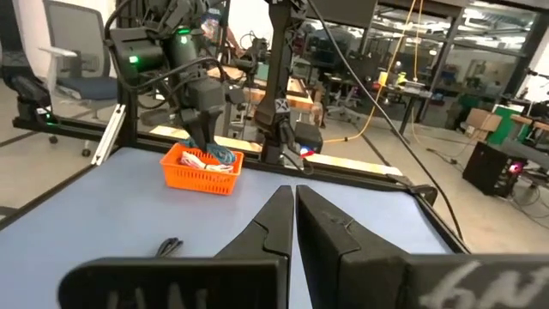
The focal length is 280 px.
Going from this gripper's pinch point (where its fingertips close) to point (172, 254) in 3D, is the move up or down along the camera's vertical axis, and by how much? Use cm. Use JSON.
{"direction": "down", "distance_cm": 12.8}

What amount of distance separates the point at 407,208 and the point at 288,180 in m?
0.276

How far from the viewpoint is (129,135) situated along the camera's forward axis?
0.676 metres

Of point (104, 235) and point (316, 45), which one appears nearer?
point (104, 235)

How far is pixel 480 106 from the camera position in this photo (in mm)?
4421

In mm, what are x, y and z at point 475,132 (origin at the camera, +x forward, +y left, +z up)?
(4136, -3043, 282)

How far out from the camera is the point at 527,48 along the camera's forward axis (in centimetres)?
392.7

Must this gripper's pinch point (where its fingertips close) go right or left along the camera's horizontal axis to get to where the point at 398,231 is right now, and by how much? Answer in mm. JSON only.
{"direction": "right", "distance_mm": 233}

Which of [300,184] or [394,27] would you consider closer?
[300,184]

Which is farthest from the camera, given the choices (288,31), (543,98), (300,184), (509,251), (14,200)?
(543,98)

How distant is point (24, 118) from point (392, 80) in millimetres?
3746

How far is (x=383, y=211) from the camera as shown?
0.602 meters

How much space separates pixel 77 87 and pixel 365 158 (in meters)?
2.989

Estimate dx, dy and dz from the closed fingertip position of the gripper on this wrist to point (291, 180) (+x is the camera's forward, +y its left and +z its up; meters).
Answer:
(0.559, -0.033, -0.051)

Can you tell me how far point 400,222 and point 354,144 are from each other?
3184 mm

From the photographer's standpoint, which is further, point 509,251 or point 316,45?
point 316,45

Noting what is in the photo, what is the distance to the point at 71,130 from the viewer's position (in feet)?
2.248

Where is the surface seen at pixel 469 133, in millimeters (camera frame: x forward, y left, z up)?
(4347, -3101, 283)

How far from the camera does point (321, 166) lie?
0.749 m

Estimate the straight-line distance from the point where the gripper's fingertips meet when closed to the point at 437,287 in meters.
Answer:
0.075

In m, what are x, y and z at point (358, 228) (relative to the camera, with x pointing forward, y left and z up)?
(0.071, -0.022, -0.020)

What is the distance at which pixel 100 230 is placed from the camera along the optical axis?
1.353ft

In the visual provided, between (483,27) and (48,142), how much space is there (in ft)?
18.014

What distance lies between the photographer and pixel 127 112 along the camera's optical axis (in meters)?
0.655

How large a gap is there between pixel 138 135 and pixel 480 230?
8.364 ft

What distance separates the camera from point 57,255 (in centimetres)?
35.8

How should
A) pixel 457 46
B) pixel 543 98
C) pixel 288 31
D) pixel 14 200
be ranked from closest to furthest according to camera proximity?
1. pixel 288 31
2. pixel 14 200
3. pixel 543 98
4. pixel 457 46
